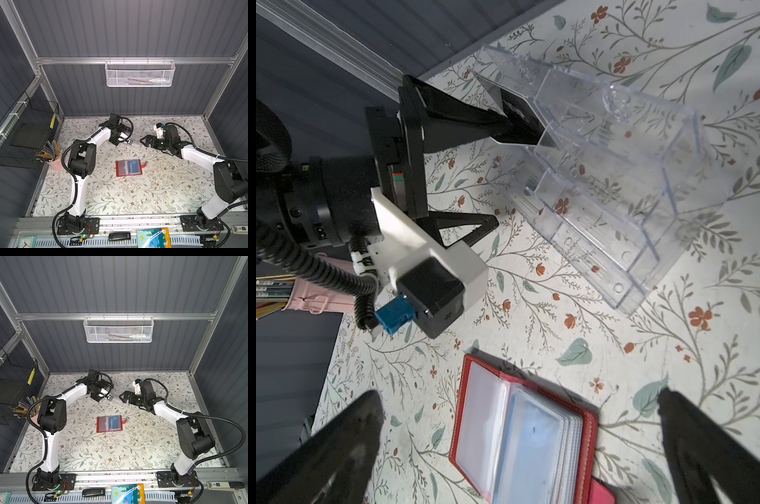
The lateral offset of the black card at (514, 109) from the gripper fingertips is 10 mm to the left.
Measured in the wrist cam image, the black card at (514, 109)'s vertical distance from the end effector's aim line is 80 mm up.
The approach-axis offset between the TCP and the card holder at (527, 436) is 82 mm.
